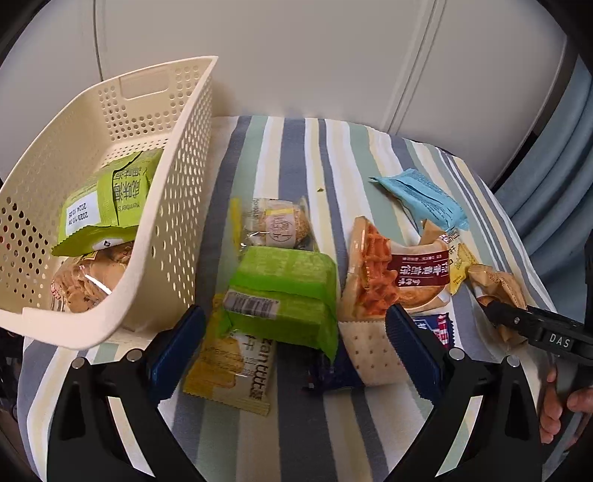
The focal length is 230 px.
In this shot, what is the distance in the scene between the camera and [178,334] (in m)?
0.078

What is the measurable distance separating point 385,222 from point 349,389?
0.157m

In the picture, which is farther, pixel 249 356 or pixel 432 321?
pixel 432 321

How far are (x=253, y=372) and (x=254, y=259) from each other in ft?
0.230

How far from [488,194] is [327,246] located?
14.29 inches

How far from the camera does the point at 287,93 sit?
26.8 centimetres

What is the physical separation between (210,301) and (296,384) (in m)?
0.081

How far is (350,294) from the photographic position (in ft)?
0.513

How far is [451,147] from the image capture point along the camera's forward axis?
1.191 feet

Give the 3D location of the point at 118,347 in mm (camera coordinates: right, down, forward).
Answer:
(-125, 74, 112)

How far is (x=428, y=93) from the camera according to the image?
0.271 meters

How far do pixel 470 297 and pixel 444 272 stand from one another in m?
0.085

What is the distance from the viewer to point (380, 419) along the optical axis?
107mm

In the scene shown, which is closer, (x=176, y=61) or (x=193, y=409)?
(x=193, y=409)

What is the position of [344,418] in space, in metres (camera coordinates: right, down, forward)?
(0.030, 0.110, 0.110)

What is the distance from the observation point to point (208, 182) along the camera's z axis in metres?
0.210

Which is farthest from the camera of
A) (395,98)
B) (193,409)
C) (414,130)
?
(414,130)

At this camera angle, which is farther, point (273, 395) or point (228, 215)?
point (228, 215)

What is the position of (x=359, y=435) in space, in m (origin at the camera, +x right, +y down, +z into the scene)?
(0.038, 0.116, 0.097)

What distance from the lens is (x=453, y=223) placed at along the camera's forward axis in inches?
7.47

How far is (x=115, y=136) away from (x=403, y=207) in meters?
0.388

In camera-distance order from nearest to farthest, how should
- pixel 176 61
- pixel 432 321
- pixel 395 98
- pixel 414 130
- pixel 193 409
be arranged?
pixel 193 409 < pixel 432 321 < pixel 176 61 < pixel 395 98 < pixel 414 130

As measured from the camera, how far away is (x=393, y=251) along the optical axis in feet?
0.479
